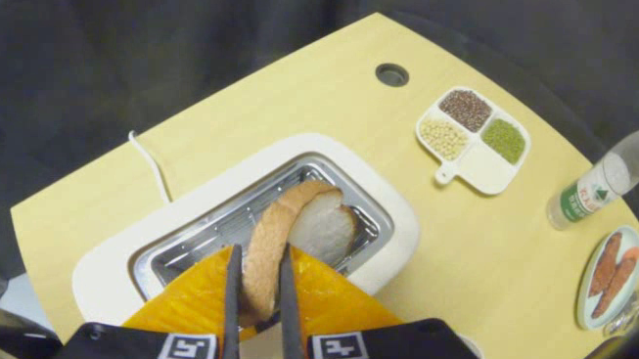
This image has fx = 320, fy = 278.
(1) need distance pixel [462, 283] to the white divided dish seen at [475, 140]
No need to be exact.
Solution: 21cm
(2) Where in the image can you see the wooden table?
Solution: [492, 270]
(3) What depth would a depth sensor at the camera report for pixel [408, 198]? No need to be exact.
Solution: 38cm
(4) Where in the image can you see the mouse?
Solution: This photo doesn't show any mouse.
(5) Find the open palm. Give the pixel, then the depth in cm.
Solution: I'd need a view that shows the open palm, and this one doesn't.
